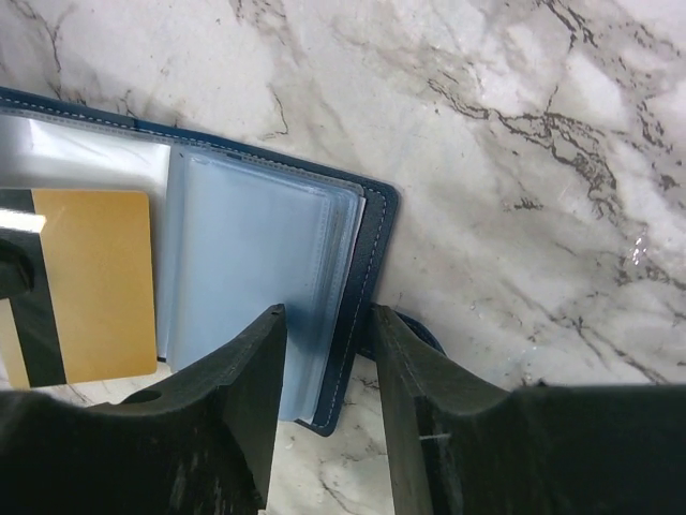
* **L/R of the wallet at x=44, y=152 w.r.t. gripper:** left
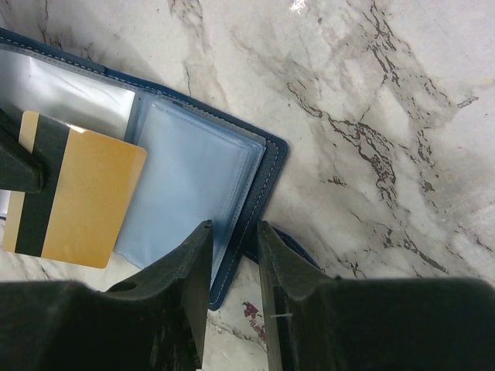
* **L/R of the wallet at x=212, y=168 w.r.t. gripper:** left
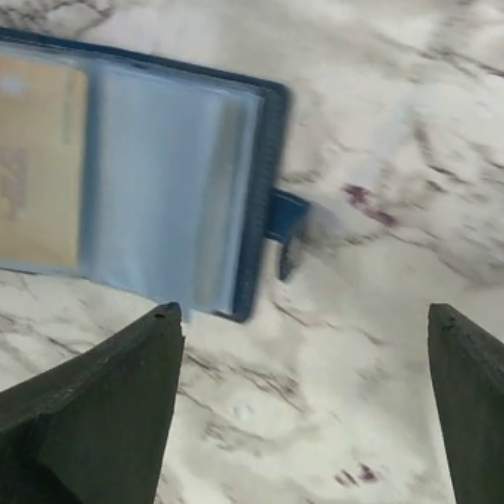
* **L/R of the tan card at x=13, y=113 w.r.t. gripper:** left
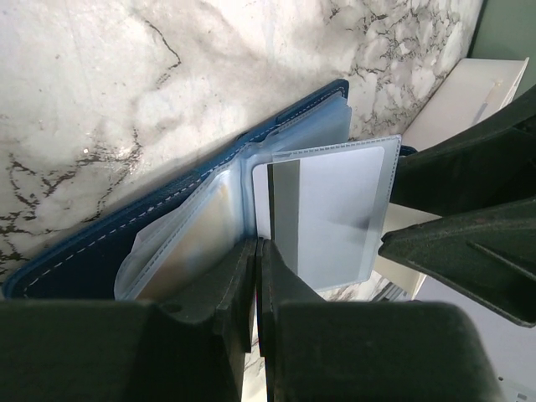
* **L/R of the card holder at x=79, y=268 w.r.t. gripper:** left
